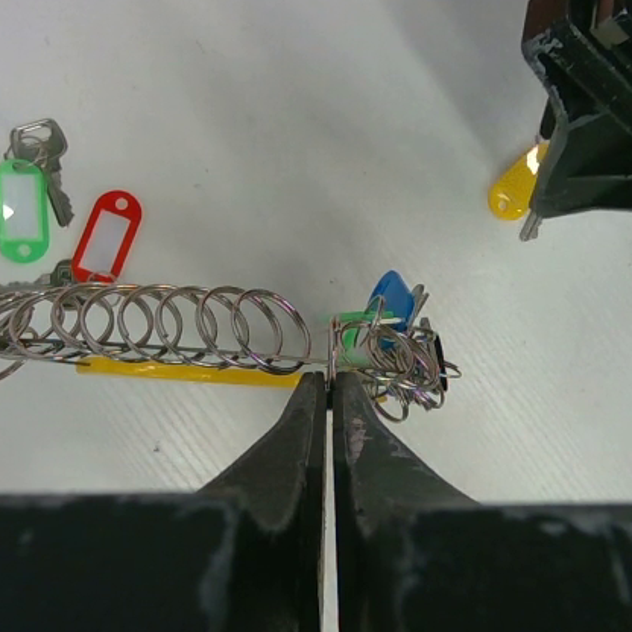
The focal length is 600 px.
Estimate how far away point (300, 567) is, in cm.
4.6
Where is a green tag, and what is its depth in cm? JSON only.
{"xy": [17, 180], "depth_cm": 27.5}
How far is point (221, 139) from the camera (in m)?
0.293
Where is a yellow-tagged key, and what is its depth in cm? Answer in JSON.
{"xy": [509, 198], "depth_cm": 30.7}
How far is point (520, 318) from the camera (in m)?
0.306
